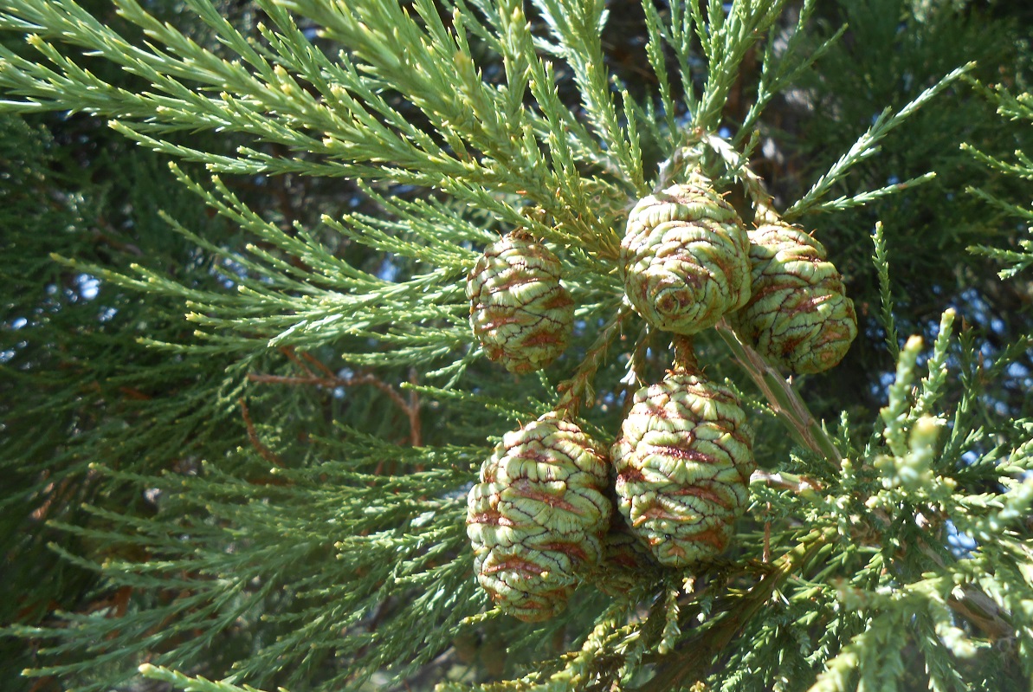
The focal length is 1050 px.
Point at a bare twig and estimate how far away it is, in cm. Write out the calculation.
Position in the image: (255, 437)
Edge pixels: (236, 400), (281, 467)
Span in the image = √((281 - 236)² + (467 - 400)²) = 81 px
True span ≈ 3.5 cm
Depth = focal length × true span / span in the image = 1050 × 3.5 / 81 = 45.4 cm
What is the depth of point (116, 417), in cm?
48.7
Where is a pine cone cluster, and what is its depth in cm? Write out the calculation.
Position in the image: (662, 418)
Edge pixels: (501, 607), (767, 223)
Span in the image = √((767 - 501)² + (607 - 223)²) = 467 px
True span ≈ 12.2 cm
Depth = focal length × true span / span in the image = 1050 × 12.2 / 467 = 27.4 cm
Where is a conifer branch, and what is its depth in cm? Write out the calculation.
Position in the image: (782, 397)
Edge pixels: (718, 323), (838, 467)
Span in the image = √((838 - 718)² + (467 - 323)²) = 187 px
True span ≈ 5.6 cm
Depth = focal length × true span / span in the image = 1050 × 5.6 / 187 = 31.4 cm
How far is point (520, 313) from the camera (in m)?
0.285
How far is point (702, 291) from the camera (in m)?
0.264
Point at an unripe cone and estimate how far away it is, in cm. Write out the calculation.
Position in the image: (539, 516)
Edge pixels: (518, 616), (559, 417)
Span in the image = √((559 - 518)² + (616 - 417)²) = 203 px
True span ≈ 5.2 cm
Depth = focal length × true span / span in the image = 1050 × 5.2 / 203 = 26.9 cm
